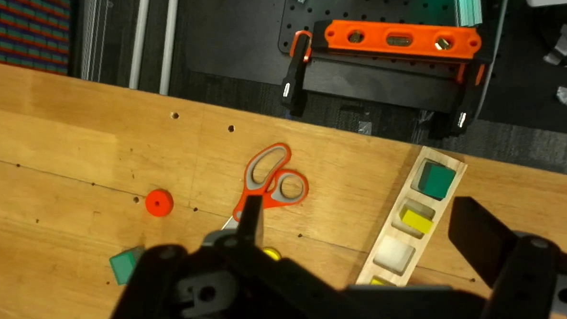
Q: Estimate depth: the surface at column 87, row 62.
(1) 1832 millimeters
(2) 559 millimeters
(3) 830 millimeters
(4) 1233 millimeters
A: 4
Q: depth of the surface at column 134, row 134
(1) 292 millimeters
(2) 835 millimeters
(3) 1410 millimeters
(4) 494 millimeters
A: 4
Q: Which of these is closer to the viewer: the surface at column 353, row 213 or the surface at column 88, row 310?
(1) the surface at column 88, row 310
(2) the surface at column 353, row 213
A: 2
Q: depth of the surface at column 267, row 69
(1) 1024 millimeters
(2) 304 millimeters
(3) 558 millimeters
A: 3
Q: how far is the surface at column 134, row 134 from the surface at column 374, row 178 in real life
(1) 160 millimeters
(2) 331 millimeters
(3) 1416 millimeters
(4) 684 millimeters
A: 2
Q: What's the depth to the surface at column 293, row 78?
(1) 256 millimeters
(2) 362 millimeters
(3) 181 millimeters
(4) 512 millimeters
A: 4
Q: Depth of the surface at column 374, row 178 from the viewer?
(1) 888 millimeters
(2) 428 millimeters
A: 2
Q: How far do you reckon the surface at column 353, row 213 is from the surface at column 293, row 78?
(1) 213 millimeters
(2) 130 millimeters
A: 1
